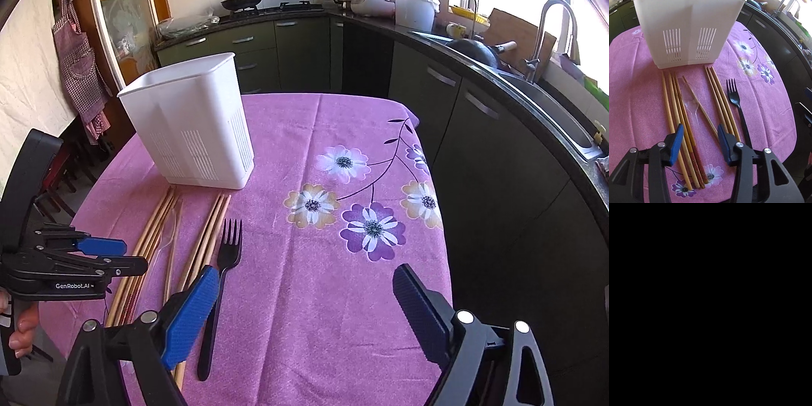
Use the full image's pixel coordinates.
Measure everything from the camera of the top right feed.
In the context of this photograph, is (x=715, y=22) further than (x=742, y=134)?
No

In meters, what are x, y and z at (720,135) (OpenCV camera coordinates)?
(0.012, 0.035, 0.097)

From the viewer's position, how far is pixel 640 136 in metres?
0.130

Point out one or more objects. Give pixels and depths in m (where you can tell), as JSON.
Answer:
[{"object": "bin", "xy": [685, 31], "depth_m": 0.106}, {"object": "fork", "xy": [736, 100], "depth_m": 0.191}, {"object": "clear spoon", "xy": [691, 103]}]

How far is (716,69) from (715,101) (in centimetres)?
7.5

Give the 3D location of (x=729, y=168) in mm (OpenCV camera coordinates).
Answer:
(39, 127, 151)

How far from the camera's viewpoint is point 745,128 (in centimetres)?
17.9

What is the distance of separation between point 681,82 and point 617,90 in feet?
0.510

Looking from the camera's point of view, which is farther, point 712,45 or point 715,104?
point 715,104

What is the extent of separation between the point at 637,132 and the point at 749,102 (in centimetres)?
23.3

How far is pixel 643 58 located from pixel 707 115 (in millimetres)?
202

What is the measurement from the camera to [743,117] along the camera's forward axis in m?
0.182

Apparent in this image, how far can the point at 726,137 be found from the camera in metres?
0.088

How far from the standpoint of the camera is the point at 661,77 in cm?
17.3

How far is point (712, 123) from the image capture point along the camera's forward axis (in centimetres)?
16.6

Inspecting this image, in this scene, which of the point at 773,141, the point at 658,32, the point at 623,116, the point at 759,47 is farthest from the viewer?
the point at 759,47

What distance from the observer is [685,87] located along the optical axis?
176 mm

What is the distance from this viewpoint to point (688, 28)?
0.336ft
